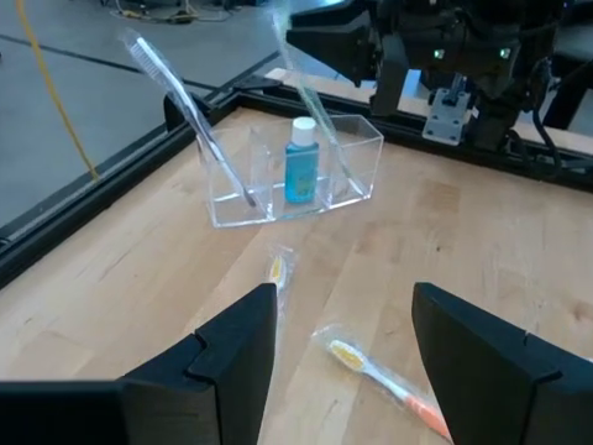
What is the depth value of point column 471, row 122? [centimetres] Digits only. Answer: 53.6
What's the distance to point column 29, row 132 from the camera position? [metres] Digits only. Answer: 2.236
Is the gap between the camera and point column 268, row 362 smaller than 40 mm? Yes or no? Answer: No
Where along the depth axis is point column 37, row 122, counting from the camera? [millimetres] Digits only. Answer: 2329
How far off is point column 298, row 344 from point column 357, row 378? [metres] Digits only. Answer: 0.052
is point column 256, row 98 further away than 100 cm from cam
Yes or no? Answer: No
